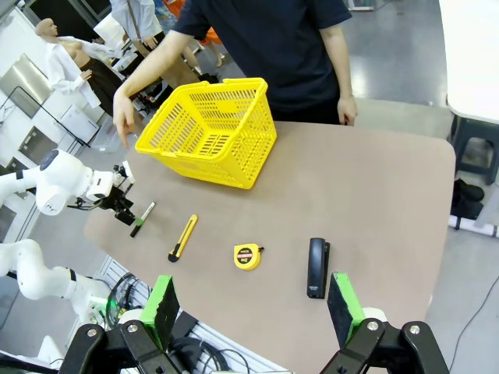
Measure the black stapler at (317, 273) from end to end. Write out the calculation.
Actual span: about 11.6 cm
Opposite edges: (315, 298), (320, 238)
Apparent span = sqrt((320 - 315)^2 + (298 - 238)^2) = 60 px
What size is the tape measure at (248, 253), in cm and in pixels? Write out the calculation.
Actual span: about 6.0 cm
Opposite edges: (248, 244), (248, 270)
Apparent span = 270 - 244 = 26 px
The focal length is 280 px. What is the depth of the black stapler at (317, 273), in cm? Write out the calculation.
Depth = focal length * actual span / apparent span = 280 * 11.6 / 60 = 54.1 cm
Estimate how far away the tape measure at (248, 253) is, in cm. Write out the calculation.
Depth = focal length * actual span / apparent span = 280 * 6.0 / 26 = 64.6 cm
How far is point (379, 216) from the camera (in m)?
0.554
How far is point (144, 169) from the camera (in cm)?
102.8
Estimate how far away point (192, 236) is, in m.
0.751
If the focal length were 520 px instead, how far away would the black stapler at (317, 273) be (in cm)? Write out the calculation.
Depth = focal length * actual span / apparent span = 520 * 11.6 / 60 = 100.5 cm
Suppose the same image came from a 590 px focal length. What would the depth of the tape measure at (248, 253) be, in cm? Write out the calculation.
Depth = focal length * actual span / apparent span = 590 * 6.0 / 26 = 136.2 cm
